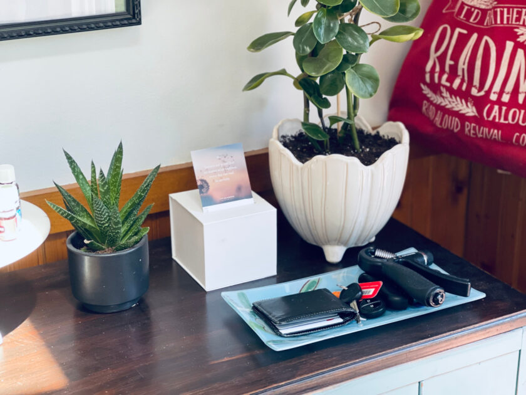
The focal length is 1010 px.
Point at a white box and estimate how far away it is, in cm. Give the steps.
Pixel: (223, 241)
Edges: (170, 227), (275, 253)
Apparent span = √((275 - 170)² + (253 - 227)²) = 108 px
Physical span ≈ 12.8 cm
Distance from the camera = focal length · physical span / apparent span = 1010 · 12.8 / 108 = 119.7 cm
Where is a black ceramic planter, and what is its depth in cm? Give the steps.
Pixel: (108, 276)
Edges: (69, 273), (149, 279)
Apparent span = √((149 - 69)² + (279 - 273)²) = 80 px
Physical span ≈ 8.8 cm
Distance from the camera = focal length · physical span / apparent span = 1010 · 8.8 / 80 = 111.1 cm
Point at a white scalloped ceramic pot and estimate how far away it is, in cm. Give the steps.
Pixel: (339, 190)
Edges: (276, 196), (402, 184)
Apparent span = √((402 - 276)² + (196 - 184)²) = 127 px
Physical span ≈ 15.2 cm
Distance from the camera = focal length · physical span / apparent span = 1010 · 15.2 / 127 = 120.9 cm
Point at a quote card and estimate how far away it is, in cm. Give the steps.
Pixel: (221, 177)
Edges: (213, 148), (231, 206)
Apparent span = √((231 - 213)² + (206 - 148)²) = 61 px
Physical span ≈ 7.3 cm
Distance from the camera = focal length · physical span / apparent span = 1010 · 7.3 / 61 = 120.9 cm
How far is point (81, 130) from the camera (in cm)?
123.2
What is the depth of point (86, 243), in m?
1.130
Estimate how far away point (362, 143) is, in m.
1.259
